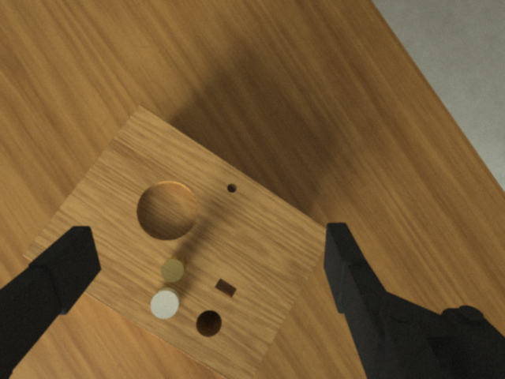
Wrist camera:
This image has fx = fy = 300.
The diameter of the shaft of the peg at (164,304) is 16 millimetres.
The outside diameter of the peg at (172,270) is 12 millimetres.
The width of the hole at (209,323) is 16 millimetres.
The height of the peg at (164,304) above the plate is 9 millimetres.
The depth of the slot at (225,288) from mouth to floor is 7 millimetres.
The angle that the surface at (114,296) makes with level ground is 0 deg.
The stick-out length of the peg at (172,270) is 30 millimetres.
